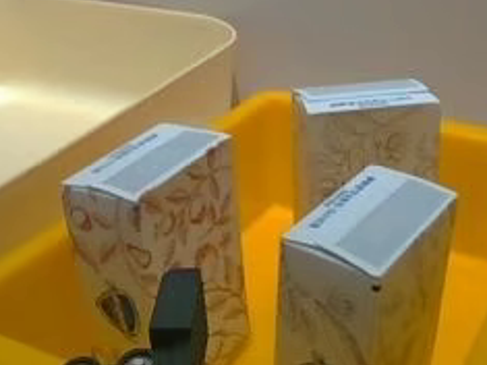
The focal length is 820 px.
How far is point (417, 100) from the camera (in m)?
0.357
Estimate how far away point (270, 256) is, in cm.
42.8
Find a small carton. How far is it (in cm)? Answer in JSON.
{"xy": [150, 210], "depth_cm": 27.9}
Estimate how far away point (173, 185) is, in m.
0.290
